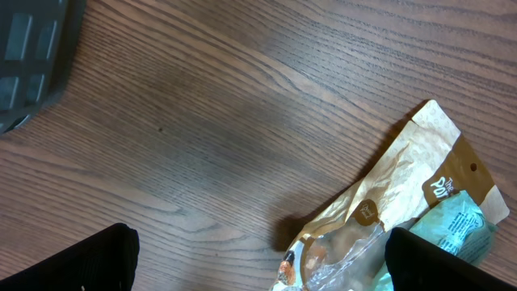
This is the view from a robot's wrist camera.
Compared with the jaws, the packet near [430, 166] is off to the right.
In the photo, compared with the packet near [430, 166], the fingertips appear lower.
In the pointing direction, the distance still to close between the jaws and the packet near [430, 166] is 12.0 centimetres.
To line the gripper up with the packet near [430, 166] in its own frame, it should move 14.6 centimetres to the right and 4.0 centimetres down.
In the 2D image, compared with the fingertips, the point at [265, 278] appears lower.
